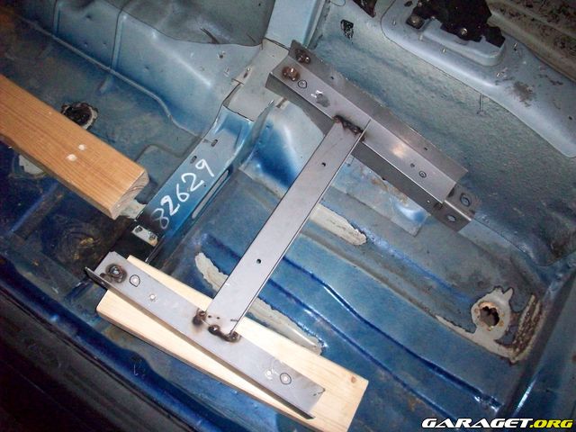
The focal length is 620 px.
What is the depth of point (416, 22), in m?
1.14
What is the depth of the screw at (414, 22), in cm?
114.5
